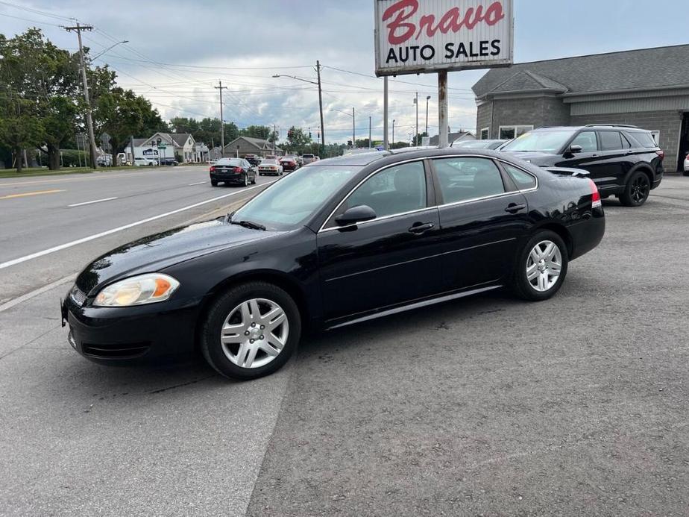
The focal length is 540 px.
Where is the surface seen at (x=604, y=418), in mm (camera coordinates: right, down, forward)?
(1493, 921, 3084)

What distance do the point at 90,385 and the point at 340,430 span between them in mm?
1911

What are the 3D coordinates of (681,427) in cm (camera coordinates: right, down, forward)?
(186, 93, 296)

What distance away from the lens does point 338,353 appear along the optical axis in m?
4.22

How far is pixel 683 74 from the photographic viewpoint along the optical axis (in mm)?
25124

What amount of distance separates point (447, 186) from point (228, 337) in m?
2.34

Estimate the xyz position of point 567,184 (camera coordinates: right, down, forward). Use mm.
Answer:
(2299, -762, 5541)

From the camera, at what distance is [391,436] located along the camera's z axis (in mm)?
2991

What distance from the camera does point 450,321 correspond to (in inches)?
191

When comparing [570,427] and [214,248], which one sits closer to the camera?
[570,427]

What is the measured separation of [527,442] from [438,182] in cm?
248

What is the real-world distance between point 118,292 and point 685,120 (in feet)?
96.5

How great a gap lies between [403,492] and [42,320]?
427cm

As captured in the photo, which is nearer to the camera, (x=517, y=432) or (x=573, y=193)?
(x=517, y=432)

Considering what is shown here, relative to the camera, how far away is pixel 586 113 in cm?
2692

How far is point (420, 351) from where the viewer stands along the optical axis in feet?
13.7

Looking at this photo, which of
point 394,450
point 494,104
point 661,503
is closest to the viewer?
point 661,503

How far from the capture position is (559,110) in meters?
27.4

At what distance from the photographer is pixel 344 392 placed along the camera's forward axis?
3.56 meters

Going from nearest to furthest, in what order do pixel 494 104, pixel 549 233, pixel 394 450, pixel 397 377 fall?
pixel 394 450 < pixel 397 377 < pixel 549 233 < pixel 494 104

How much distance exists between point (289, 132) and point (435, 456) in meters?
66.4

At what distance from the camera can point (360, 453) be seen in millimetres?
2839

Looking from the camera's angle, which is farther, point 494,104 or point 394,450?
point 494,104
